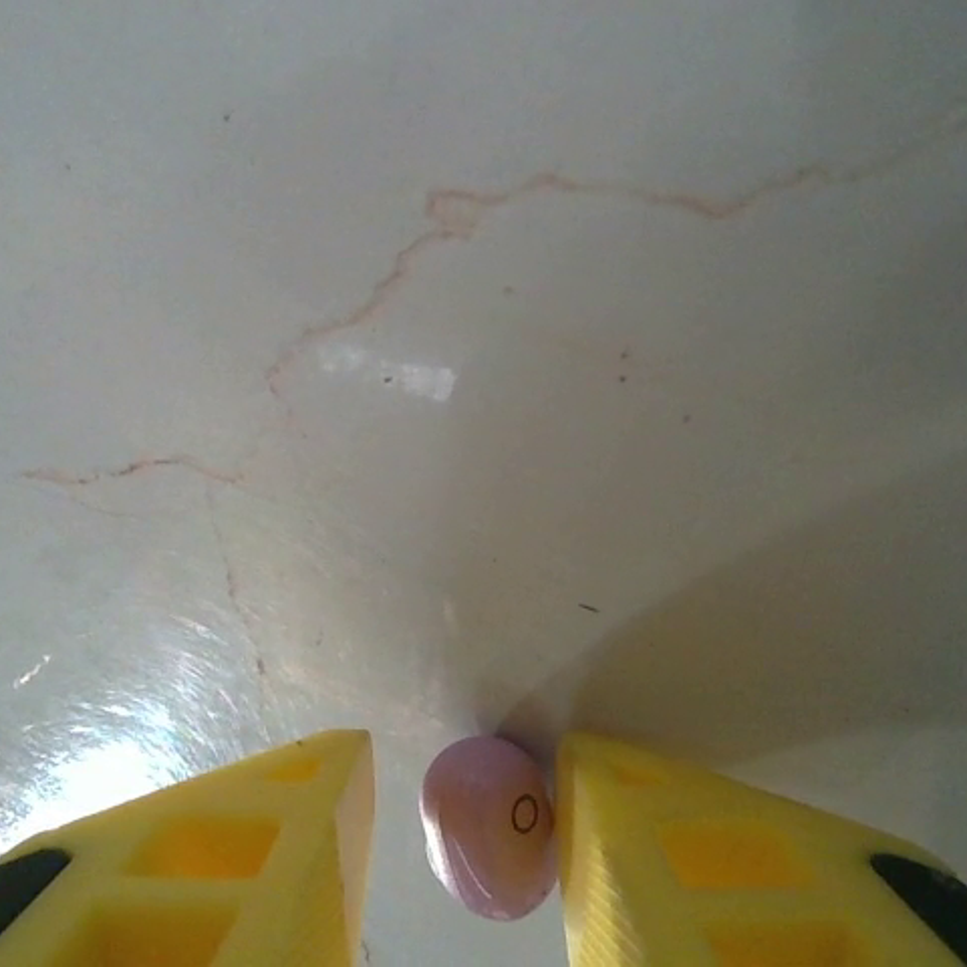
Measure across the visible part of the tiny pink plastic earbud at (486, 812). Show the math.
Real size ≈ 2.1 cm
Opposite edges: (475, 735), (503, 920)
Size in the image = √((503 - 475)² + (920 - 735)²) = 187 px
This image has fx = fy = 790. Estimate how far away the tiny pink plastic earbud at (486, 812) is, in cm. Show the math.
Distance from the camera = focal length × real size / size in the image = 790 × 2.1 / 187 = 8.9 cm
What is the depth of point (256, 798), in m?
0.073
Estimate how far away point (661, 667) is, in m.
0.080
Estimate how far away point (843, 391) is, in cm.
5.8
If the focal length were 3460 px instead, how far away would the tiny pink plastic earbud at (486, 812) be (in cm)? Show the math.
Distance from the camera = focal length × real size / size in the image = 3460 × 2.1 / 187 = 38.9 cm
